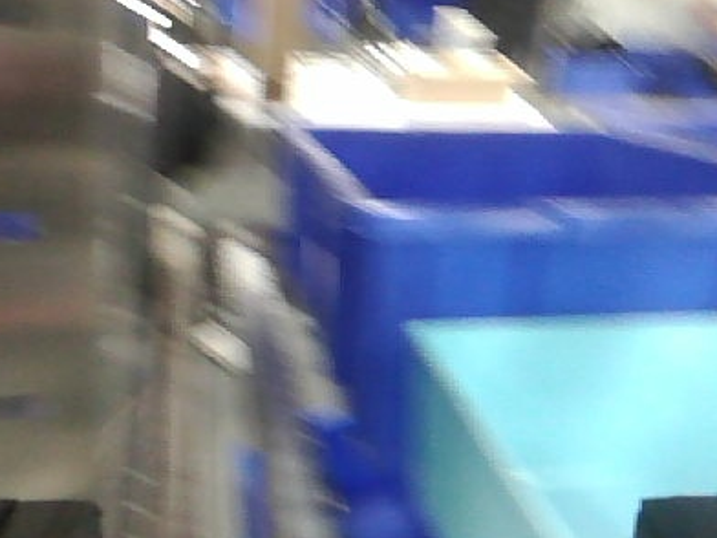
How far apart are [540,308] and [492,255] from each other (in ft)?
0.159

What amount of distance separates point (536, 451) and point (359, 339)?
5.03 inches

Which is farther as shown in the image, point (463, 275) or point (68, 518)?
point (463, 275)

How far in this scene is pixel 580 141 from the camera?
35.06 inches

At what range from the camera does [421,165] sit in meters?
0.873

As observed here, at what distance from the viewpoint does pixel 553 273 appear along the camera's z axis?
53.0 cm

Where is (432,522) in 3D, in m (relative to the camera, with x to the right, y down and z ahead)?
(0.041, 0.142, 0.503)

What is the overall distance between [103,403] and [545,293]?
32.9cm

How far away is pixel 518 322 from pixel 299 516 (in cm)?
17.2

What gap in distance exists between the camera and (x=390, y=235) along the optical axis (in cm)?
51.1

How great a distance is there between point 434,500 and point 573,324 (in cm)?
13.2

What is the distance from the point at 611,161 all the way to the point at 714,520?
822 mm

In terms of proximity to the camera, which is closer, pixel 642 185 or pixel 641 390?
pixel 641 390

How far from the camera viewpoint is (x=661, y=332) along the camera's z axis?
527mm

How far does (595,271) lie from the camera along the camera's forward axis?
0.534m

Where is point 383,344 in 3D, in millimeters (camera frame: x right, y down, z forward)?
(15, 45, 535)

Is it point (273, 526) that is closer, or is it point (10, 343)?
point (10, 343)

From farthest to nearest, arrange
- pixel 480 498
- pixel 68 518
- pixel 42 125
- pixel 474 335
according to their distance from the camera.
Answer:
1. pixel 474 335
2. pixel 480 498
3. pixel 42 125
4. pixel 68 518

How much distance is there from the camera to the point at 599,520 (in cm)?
52.7

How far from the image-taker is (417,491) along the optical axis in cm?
55.0

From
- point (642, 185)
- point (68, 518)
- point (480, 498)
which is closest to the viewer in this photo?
point (68, 518)

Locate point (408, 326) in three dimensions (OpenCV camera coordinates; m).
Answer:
(0.030, 0.034, 0.531)

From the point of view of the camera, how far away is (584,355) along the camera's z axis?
1.734 ft
